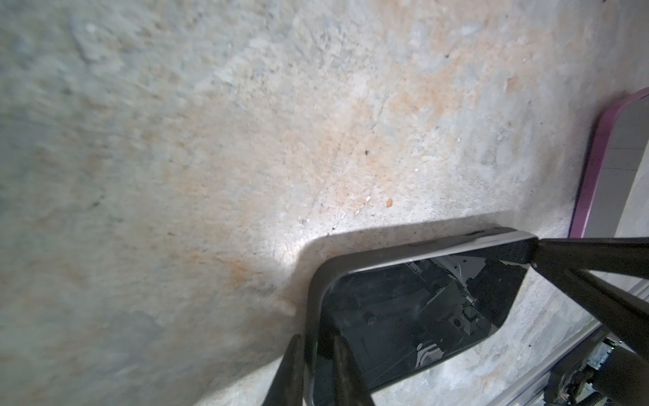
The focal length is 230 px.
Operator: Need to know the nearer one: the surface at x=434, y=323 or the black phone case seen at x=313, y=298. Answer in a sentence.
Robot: Of the surface at x=434, y=323 and the black phone case seen at x=313, y=298, nearest the camera position is the black phone case seen at x=313, y=298.
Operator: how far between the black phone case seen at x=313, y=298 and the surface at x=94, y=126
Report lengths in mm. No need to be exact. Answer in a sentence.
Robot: The distance of the black phone case seen at x=313, y=298 from the surface at x=94, y=126 is about 79 millimeters.
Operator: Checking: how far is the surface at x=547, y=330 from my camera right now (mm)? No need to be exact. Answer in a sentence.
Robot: From the viewpoint of this photo, the surface at x=547, y=330 is 236 millimeters away.
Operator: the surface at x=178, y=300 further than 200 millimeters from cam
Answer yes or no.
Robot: no
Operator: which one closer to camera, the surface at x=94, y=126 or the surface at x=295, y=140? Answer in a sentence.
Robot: Comparing the surface at x=94, y=126 with the surface at x=295, y=140, the nearer to the camera is the surface at x=94, y=126.
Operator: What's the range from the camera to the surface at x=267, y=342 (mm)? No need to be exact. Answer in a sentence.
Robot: The depth at the surface at x=267, y=342 is 93 millimeters.
